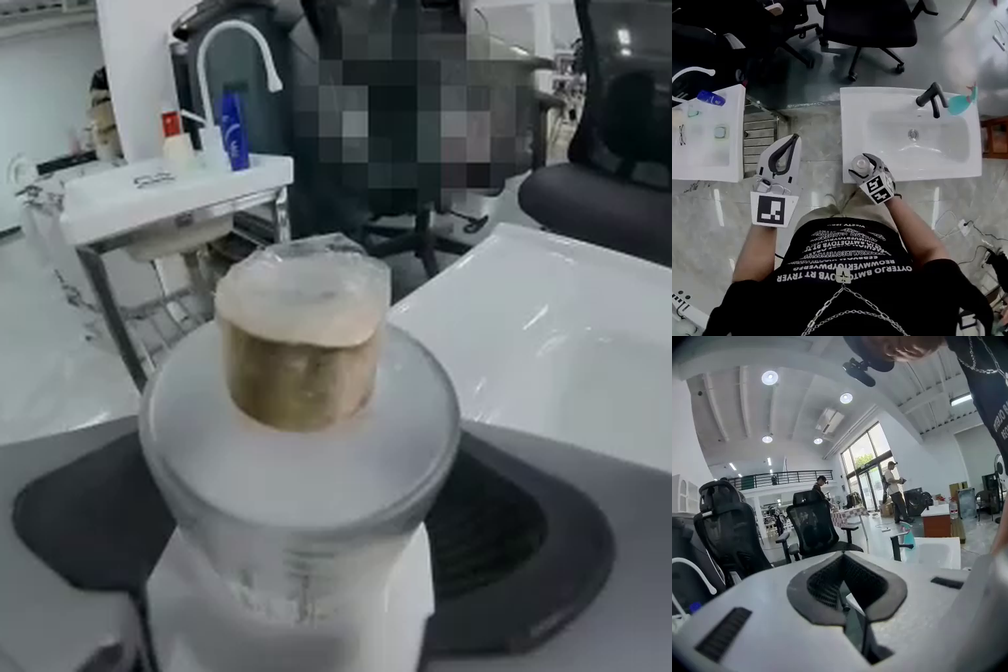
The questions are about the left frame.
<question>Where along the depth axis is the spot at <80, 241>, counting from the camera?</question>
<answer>44.2 centimetres.</answer>
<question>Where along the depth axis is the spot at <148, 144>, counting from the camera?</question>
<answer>103.5 centimetres.</answer>
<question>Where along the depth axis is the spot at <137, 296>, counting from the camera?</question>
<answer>148.6 centimetres.</answer>
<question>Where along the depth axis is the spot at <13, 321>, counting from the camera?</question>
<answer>152.4 centimetres.</answer>
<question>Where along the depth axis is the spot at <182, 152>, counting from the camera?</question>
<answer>87.8 centimetres.</answer>
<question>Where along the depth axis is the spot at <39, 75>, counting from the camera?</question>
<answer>220.2 centimetres.</answer>
